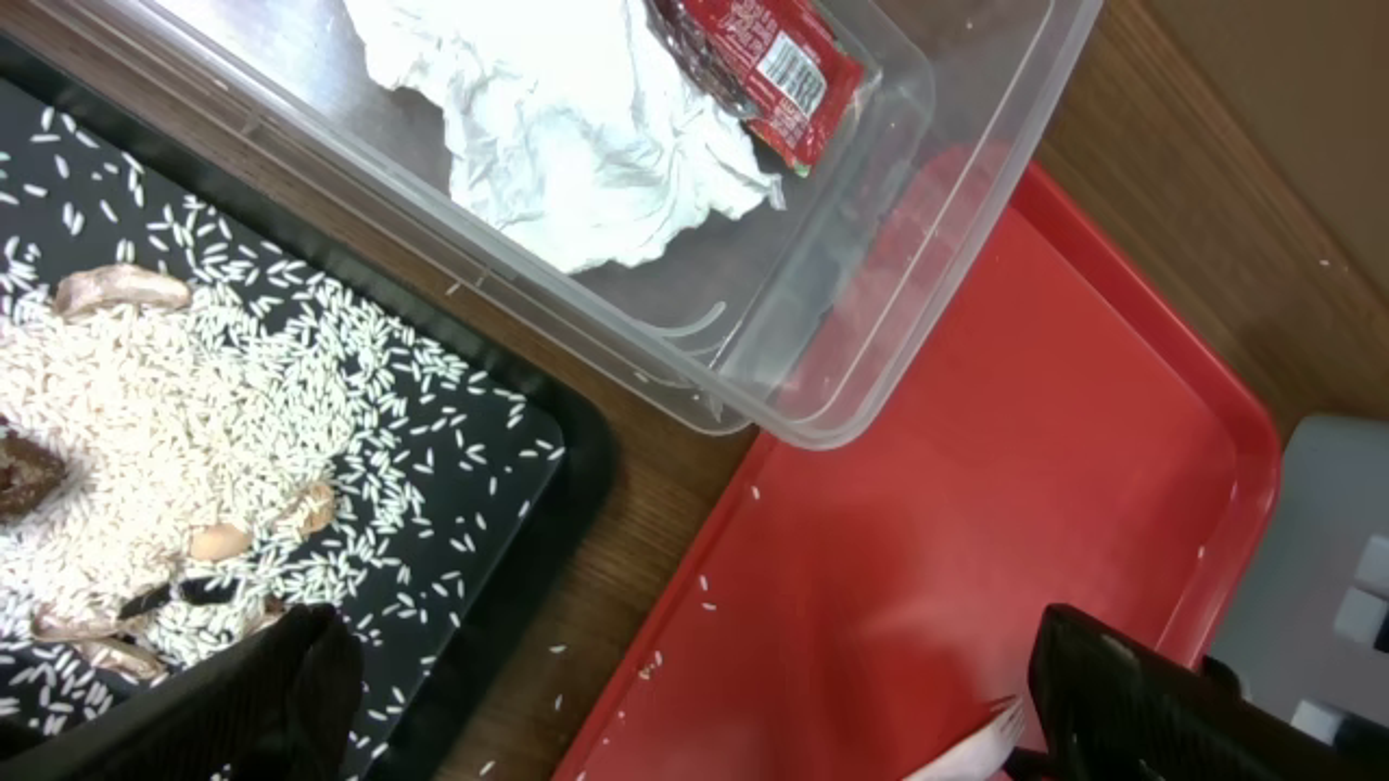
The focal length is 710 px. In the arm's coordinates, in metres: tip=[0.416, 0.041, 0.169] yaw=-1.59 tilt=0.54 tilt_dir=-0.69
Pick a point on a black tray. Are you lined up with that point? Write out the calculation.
Black tray: at (561, 487)
Where the gripper would land: (526, 462)
Offset right in the image ≈ 0.013 m
Offset up in the image ≈ -0.010 m
Image right, in the arm's axes = (cos(yaw), sin(yaw)) = (cos(-1.59), sin(-1.59)) = (-0.019, -1.000)
Image up, in the arm's axes = (-sin(yaw), cos(yaw)) = (1.000, -0.019)
Move = offset right × image right + offset up × image up = 0.013 × (-0.019, -1.000) + (-0.010) × (1.000, -0.019) = (-0.010, -0.013) m
New position = tip + move = (0.416, 0.041) + (-0.010, -0.013) = (0.406, 0.028) m
Distance to move = √((-0.010)² + (-0.013)²) = 0.016 m
Lined up (within 0.02 m)? 0.016 < 0.02, so yes
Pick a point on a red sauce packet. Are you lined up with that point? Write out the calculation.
Red sauce packet: at (797, 74)
Where the gripper would land: (526, 462)
Offset right in the image ≈ 0.100 m
Offset up in the image ≈ 0.149 m
Image right, in the arm's axes = (cos(yaw), sin(yaw)) = (cos(-1.59), sin(-1.59)) = (-0.019, -1.000)
Image up, in the arm's axes = (-sin(yaw), cos(yaw)) = (1.000, -0.019)
Move = offset right × image right + offset up × image up = 0.100 × (-0.019, -1.000) + 0.149 × (1.000, -0.019) = (0.147, -0.103) m
New position = tip + move = (0.416, 0.041) + (0.147, -0.103) = (0.563, -0.062) m
Distance to move = √(0.147² + (-0.103)²) = 0.179 m
Lined up (within 0.02 m)? 0.179 ≥ 0.02, so no
